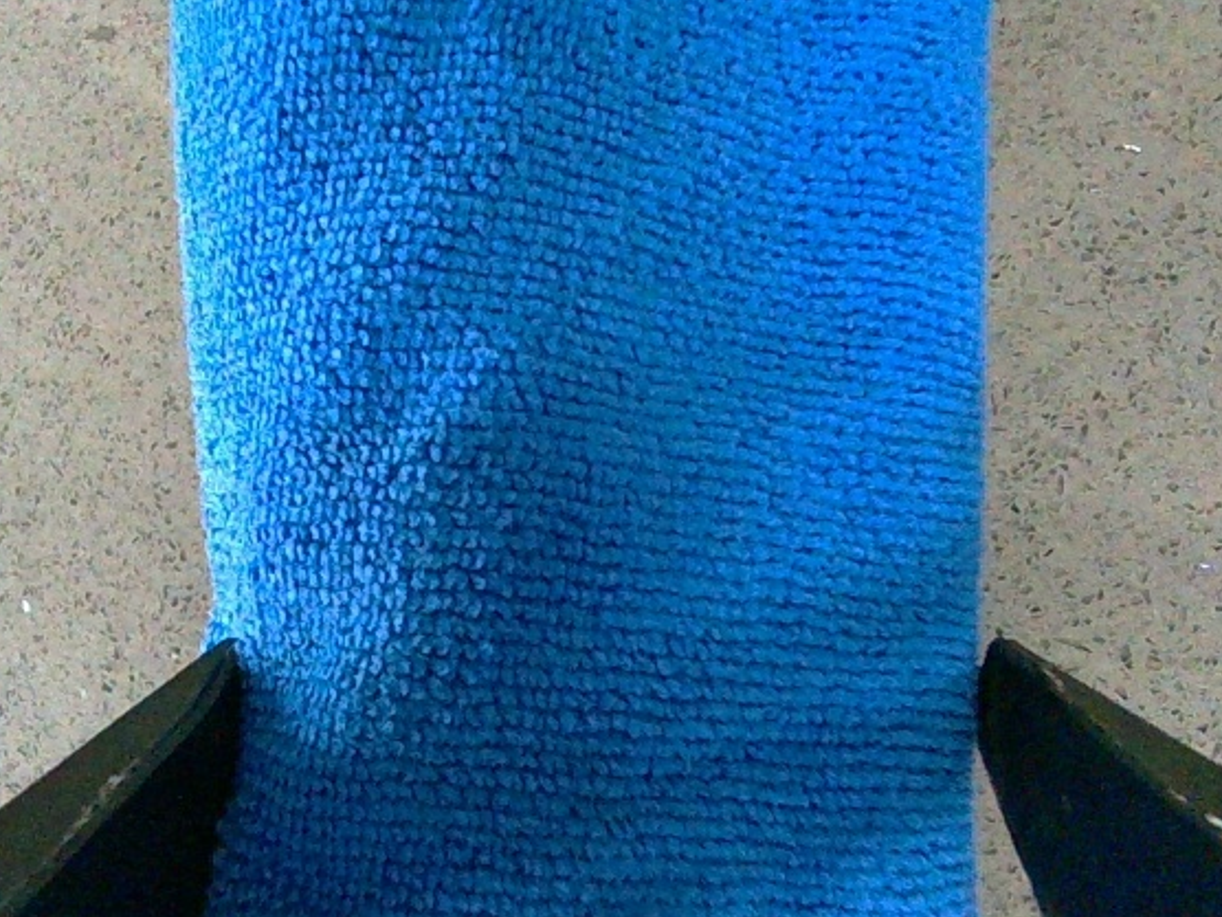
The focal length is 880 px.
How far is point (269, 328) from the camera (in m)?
0.09
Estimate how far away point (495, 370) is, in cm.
8.1
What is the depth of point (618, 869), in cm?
8.3
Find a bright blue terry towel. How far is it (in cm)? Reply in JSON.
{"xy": [585, 251], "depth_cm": 8.5}
